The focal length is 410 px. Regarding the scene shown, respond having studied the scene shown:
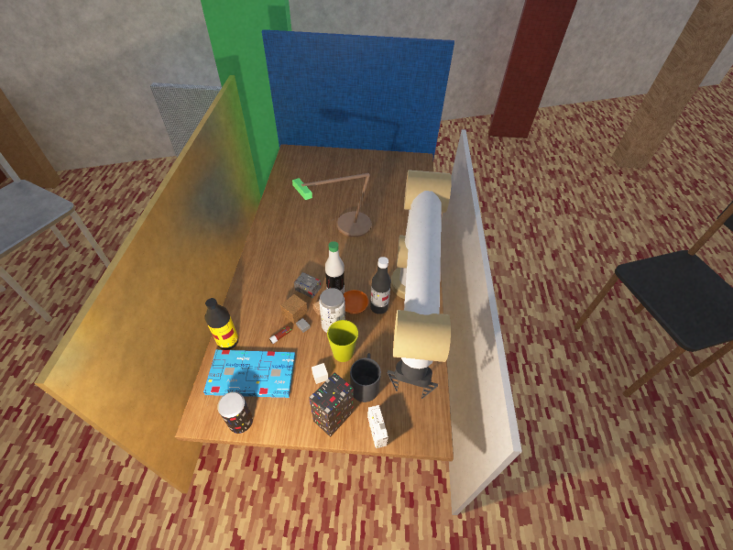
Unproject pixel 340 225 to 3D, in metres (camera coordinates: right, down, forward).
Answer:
(-0.103, -0.196, 1.598)

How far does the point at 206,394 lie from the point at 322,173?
108.2cm

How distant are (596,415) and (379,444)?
1264mm

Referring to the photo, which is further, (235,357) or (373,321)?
(373,321)

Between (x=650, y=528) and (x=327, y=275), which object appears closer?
(x=327, y=275)

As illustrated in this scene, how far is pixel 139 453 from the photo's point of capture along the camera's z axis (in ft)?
3.993

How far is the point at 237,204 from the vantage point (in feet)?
6.272

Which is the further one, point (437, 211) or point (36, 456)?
point (36, 456)

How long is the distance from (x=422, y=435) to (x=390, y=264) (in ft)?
2.037

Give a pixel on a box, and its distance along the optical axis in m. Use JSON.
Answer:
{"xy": [332, 403], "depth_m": 0.985}

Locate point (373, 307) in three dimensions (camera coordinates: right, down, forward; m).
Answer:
(0.023, 0.107, 1.338)

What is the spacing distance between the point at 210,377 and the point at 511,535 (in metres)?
1.244

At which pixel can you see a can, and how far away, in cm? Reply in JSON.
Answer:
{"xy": [235, 412], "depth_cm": 100.1}

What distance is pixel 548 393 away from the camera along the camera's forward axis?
6.156 ft

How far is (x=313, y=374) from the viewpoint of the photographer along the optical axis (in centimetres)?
117.4

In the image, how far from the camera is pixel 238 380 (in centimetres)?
116.3

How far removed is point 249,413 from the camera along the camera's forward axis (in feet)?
3.518

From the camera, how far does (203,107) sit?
2.490m

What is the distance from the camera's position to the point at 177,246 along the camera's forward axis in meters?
1.360

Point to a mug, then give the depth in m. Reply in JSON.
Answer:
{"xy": [365, 376], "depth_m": 1.201}
